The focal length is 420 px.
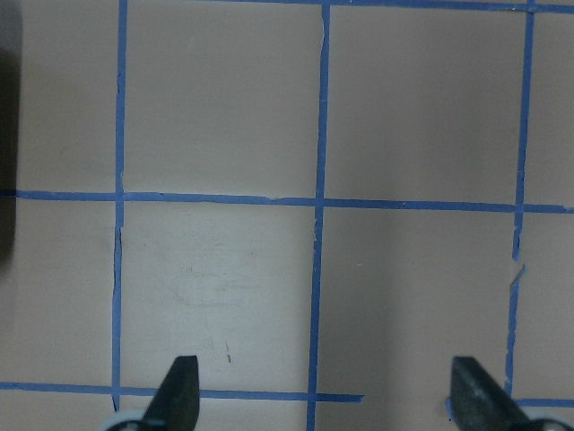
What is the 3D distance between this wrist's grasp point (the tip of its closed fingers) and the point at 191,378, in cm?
5.1

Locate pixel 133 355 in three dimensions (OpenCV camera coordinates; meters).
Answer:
(-0.192, 0.170, 0.512)

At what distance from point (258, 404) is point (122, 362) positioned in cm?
17.6

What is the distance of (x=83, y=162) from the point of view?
502 millimetres

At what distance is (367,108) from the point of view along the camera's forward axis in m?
0.500

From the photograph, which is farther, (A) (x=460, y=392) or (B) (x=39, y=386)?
(B) (x=39, y=386)

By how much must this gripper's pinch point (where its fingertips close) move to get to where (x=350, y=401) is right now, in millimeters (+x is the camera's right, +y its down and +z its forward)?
(63, 171, 355)

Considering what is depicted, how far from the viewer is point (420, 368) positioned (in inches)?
20.22

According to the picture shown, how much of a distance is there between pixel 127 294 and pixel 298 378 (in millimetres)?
234

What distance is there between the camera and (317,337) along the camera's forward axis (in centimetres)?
51.2

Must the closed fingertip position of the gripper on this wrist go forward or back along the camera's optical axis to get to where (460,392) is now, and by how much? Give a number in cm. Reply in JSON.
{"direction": "back", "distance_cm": 2.3}

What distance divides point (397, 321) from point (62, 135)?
46.5 centimetres

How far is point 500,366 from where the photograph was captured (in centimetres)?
51.4

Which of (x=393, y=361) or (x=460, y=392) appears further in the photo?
(x=393, y=361)

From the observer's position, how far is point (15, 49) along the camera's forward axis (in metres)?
0.496

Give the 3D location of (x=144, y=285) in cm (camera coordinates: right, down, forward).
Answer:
(-17.7, 8.4, 50.9)

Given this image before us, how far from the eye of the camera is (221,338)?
0.512 metres

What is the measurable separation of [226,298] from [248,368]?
91mm

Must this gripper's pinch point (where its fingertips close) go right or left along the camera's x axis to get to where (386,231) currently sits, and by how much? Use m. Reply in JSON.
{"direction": "right", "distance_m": 0.105}

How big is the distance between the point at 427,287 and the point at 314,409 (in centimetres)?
20.6

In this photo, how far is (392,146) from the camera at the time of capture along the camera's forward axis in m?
0.503

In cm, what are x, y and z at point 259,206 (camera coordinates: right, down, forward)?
(-3.6, -1.4, 50.5)

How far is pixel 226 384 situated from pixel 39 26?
48.8cm

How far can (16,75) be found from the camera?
0.497 meters
